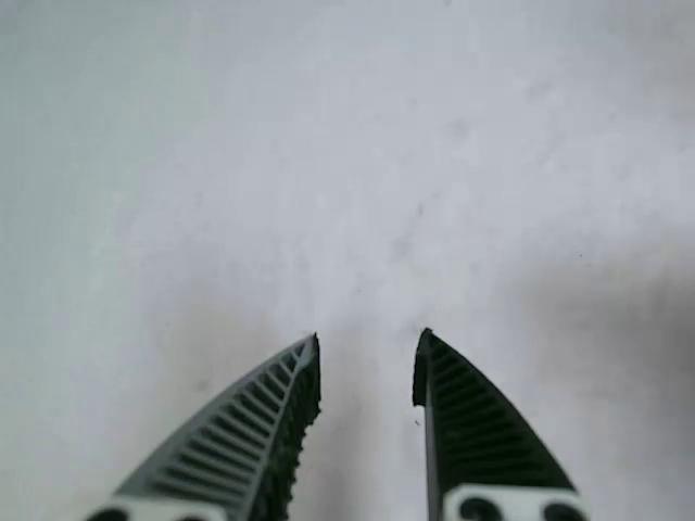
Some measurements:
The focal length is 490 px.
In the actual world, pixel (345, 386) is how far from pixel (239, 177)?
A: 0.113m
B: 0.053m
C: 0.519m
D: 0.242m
A
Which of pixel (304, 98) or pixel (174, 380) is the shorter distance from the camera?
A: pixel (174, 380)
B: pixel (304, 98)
A
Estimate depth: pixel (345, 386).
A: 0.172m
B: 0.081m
A
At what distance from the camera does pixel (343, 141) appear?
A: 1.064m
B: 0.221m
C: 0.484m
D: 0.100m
B
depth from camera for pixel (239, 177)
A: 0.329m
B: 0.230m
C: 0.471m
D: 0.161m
B
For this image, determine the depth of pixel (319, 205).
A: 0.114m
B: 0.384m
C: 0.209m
C
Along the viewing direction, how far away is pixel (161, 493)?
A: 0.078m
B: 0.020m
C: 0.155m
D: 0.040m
A
